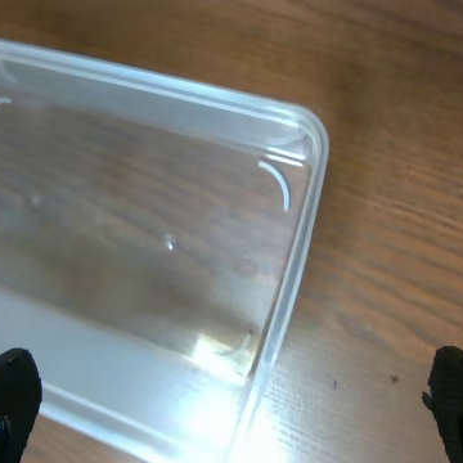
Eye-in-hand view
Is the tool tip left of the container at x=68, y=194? No.
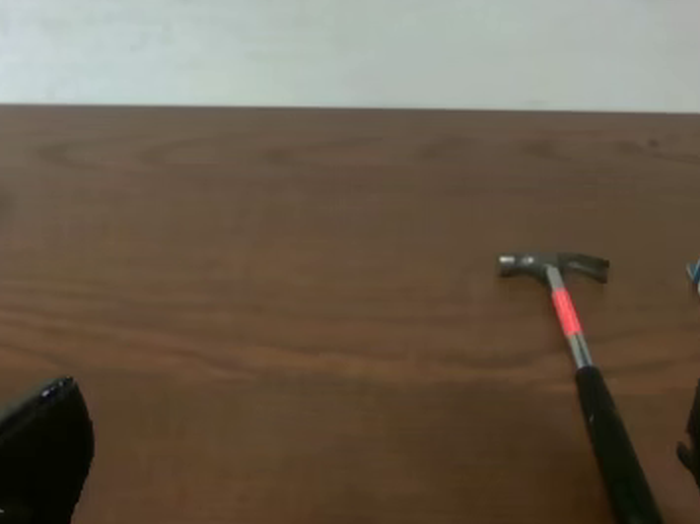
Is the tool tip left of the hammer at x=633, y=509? Yes.
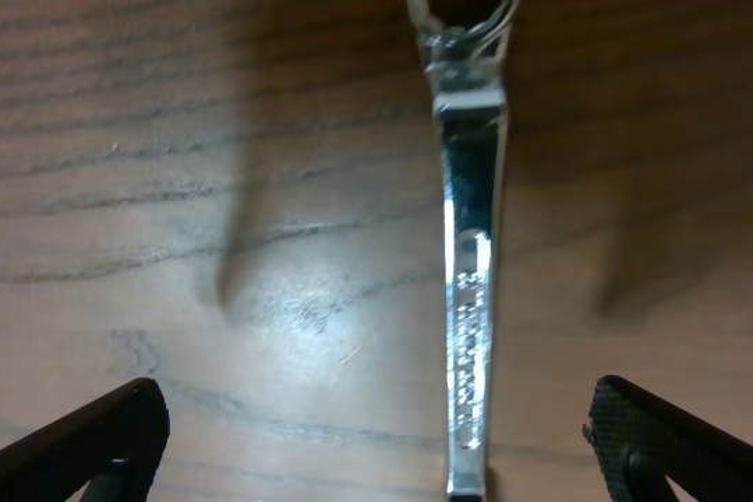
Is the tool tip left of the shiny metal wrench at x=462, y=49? Yes.
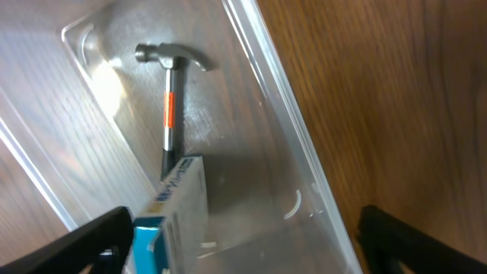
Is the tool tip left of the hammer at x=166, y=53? No.
